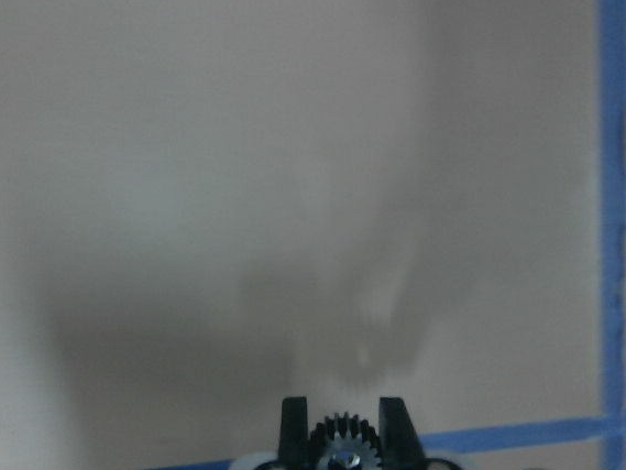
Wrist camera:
Prompt: Let me know the depth of the spot at column 325, row 275.
Response: Around 17.4 centimeters.

Prompt: Measure the spot at column 324, row 447 to the spot at column 325, row 275, straight line.
Response: I'd say 5.5 centimeters.

Prompt: please estimate depth for the spot at column 79, row 351
Response: The spot at column 79, row 351 sits about 17.5 centimeters away.

